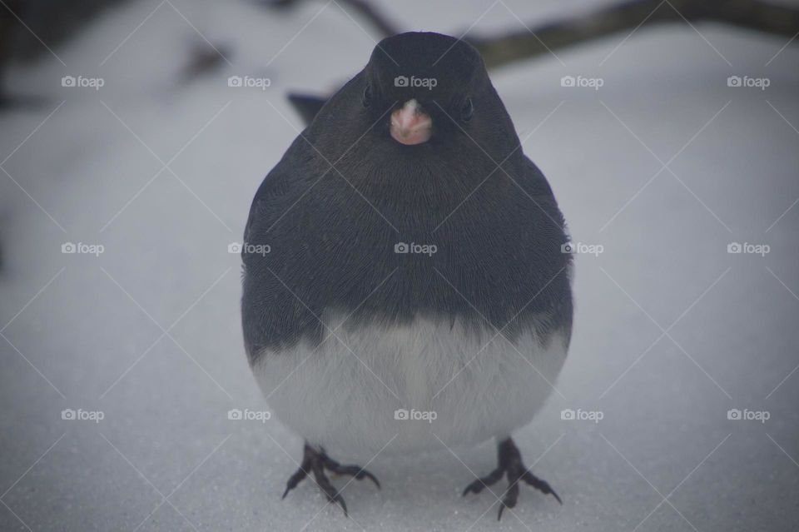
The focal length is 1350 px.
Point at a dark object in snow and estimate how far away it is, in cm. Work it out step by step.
Location: (408, 266)
Endpoints: (341, 505), (418, 36)
Apparent size = √((418 - 341)² + (505 - 36)²) = 475 px
Real size ≈ 10.8 cm
Depth = focal length × real size / apparent size = 1350 × 10.8 / 475 = 30.7 cm
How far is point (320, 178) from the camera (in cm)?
31.1
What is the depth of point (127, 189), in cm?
43.6
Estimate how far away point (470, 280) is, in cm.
30.2
